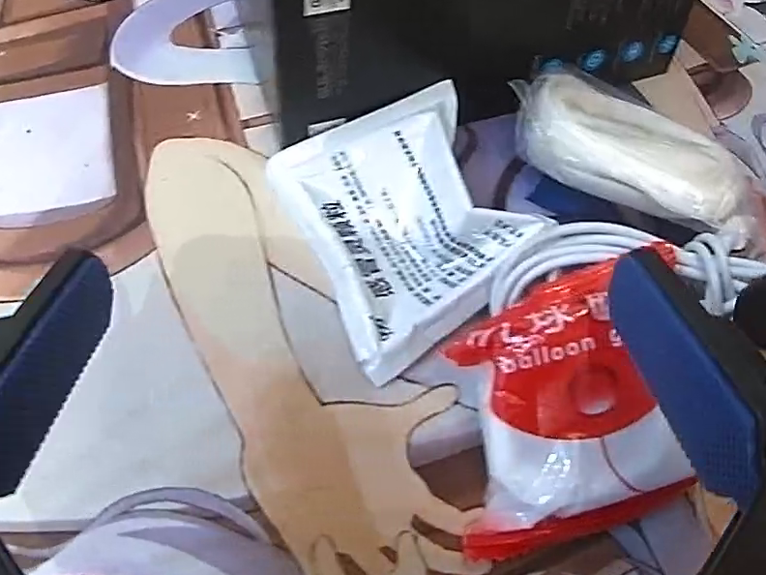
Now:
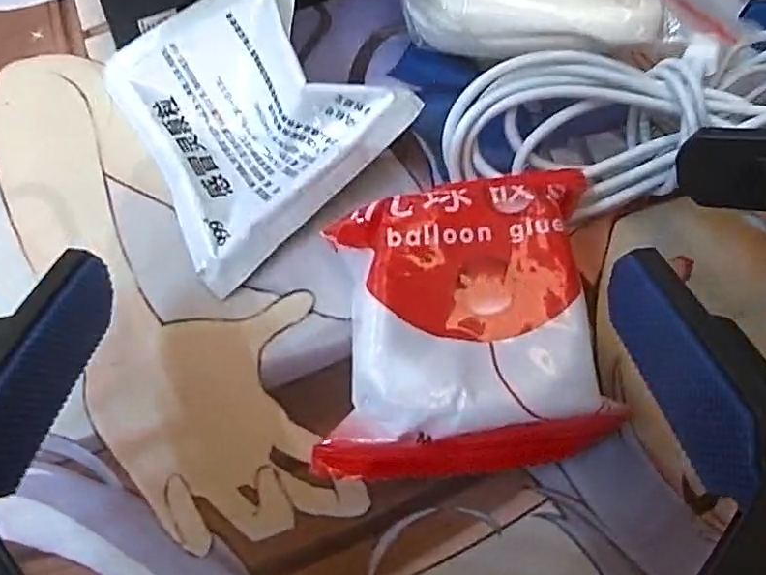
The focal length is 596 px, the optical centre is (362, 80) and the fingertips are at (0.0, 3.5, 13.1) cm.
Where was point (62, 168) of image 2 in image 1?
[224, 252]
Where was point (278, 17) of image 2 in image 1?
[443, 140]
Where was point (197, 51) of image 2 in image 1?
[365, 161]
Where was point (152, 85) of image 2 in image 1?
[320, 187]
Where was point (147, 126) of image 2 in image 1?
[314, 224]
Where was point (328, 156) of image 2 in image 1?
[484, 272]
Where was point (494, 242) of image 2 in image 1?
[597, 350]
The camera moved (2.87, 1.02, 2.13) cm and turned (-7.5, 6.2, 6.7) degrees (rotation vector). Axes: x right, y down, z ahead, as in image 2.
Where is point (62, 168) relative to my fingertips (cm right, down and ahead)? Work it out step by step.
Match in image 1: (224, 252)
Lens distortion: too large to triangulate
Depth: about 15.0 cm
Right of the camera: about -8.4 cm
Down from the camera: about 2.5 cm
From the fingertips = (right, down, depth) - fingertips = (-8.4, 2.5, 15.0) - (0.0, 3.5, 13.1) = (-8.4, -1.0, 1.9) cm
Between the fingers? no
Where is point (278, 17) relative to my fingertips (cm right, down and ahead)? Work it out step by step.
Match in image 1: (443, 140)
Lens distortion: small
Corrected for the turn = (443, 140) rotated by (7.5, -6.2, -6.7) degrees = (380, 56)
Shift in x = 380 - 278 = 102 px
Pixels from centre = 380 - 362 = 18 px
Depth = (focal length * move right - pixels from centre * move ahead) / shift = (596 * 2.87 - 18 * 2.13) / 102 = (1710.52 - 38.34) / 102 = 1672.18 / 102 = 16.4 cm
Right of the camera = (x - centre x) * depth / focal length = (278 - 362) * 16.4 / 596 = -2.3 cm
Down from the camera = (y - centre y) * depth / focal length = (17 - 80) * 16.4 / 596 = -1.7 cm
From the fingertips = (right, down, depth) - fingertips = (-2.3, -1.7, 16.4) - (0.0, 3.5, 13.1) = (-2.3, -5.2, 3.3) cm
Between the fingers? no
